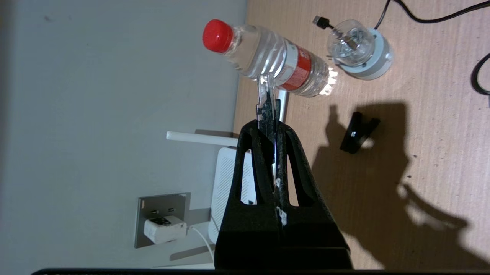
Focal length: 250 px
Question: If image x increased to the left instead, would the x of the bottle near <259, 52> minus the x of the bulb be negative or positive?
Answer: positive

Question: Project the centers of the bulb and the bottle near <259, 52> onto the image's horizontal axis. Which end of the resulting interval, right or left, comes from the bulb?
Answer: right

